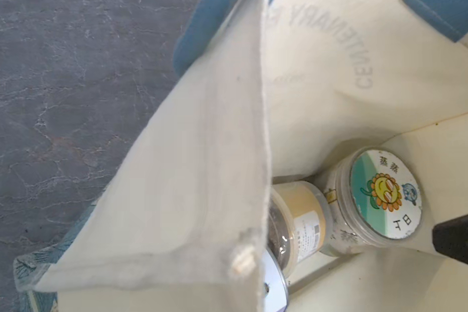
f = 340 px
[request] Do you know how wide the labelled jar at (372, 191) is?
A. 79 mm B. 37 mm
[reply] A
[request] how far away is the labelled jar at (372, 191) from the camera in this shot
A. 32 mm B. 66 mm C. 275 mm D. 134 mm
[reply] C
